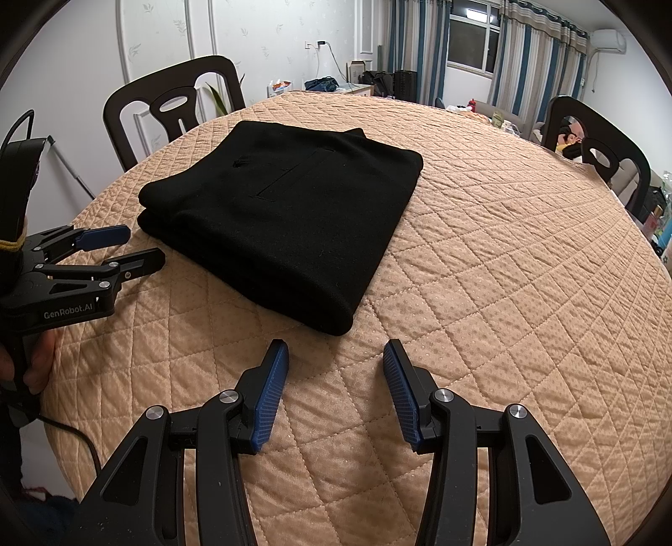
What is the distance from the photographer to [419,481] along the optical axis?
83mm

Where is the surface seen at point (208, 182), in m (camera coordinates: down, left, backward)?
(-0.083, 0.104, -0.186)

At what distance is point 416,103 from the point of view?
123.34 inches

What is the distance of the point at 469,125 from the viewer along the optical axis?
1.319ft

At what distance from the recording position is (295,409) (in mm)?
107

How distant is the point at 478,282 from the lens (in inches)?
5.96

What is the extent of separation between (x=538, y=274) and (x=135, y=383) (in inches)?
11.23

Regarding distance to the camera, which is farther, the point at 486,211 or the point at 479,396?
the point at 486,211

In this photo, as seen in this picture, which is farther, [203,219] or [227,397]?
[203,219]

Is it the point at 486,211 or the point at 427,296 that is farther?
the point at 486,211

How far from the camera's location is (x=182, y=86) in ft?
1.466

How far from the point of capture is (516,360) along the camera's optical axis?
0.379ft

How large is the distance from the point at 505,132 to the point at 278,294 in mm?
619

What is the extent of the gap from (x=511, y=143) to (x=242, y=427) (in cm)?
57.1

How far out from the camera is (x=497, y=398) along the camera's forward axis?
10.4 cm

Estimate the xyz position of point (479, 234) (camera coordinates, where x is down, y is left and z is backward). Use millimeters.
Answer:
(-37, -116, -181)

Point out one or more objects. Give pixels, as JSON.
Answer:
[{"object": "cable", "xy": [82, 435]}]

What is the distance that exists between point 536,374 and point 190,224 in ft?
0.758
